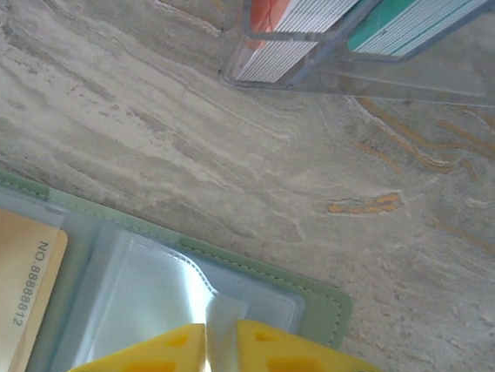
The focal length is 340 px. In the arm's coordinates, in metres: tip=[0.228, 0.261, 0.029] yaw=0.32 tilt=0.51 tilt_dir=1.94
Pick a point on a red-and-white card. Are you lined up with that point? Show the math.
Red-and-white card: pixel (286, 44)
Spot straight below the gripper: (222, 332)
Gap right in the picture ≈ 0.017 m
Gap up in the picture ≈ 0.074 m
Picture right, in the arm's axes = (cos(yaw), sin(yaw)) = (cos(0.32), sin(0.32)) = (0.949, 0.315)
Picture up, in the arm's axes = (-sin(yaw), cos(yaw)) = (-0.315, 0.949)
Move = gap right * picture right + gap up * picture up = 0.017 * (0.949, 0.315) + 0.074 * (-0.315, 0.949) = (-0.007, 0.076) m
Target = tip + move = (0.228, 0.261) + (-0.007, 0.076) = (0.221, 0.337) m
Distance to move = sqrt((-0.007)^2 + 0.076^2) = 0.076 m
Lined up (within 0.02 m)? 0.076 >= 0.02, so no
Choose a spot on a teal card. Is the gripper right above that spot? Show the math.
Teal card: pixel (404, 26)
Spot straight below the gripper: (222, 332)
Gap right in the picture ≈ 0.041 m
Gap up in the picture ≈ 0.072 m
Picture right, in the arm's axes = (cos(yaw), sin(yaw)) = (cos(0.32), sin(0.32)) = (0.949, 0.315)
Picture up, in the arm's axes = (-sin(yaw), cos(yaw)) = (-0.315, 0.949)
Move = gap right * picture right + gap up * picture up = 0.041 * (0.949, 0.315) + 0.072 * (-0.315, 0.949) = (0.016, 0.081) m
Target = tip + move = (0.228, 0.261) + (0.016, 0.081) = (0.244, 0.342) m
Distance to move = sqrt(0.016^2 + 0.081^2) = 0.083 m
Lined up (within 0.02 m)? 0.083 >= 0.02, so no
